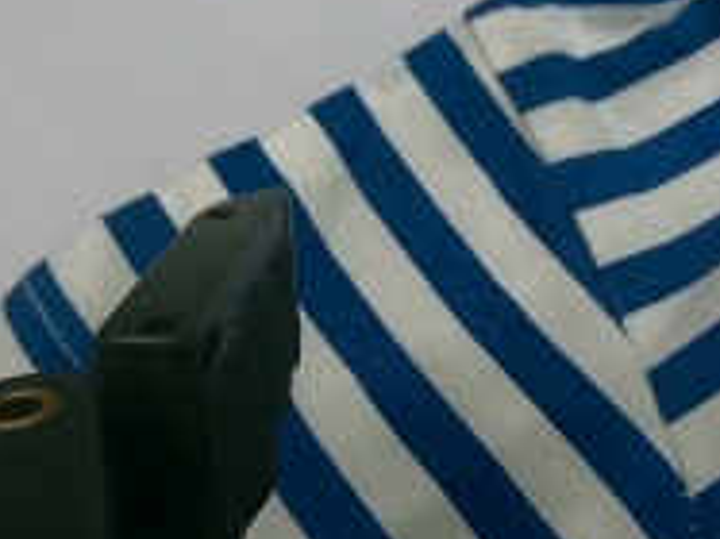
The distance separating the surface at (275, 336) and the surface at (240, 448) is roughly 1.5 cm.
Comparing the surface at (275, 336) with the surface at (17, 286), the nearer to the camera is the surface at (275, 336).
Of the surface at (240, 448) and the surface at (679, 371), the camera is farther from the surface at (679, 371).
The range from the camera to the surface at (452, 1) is 16.0 cm.
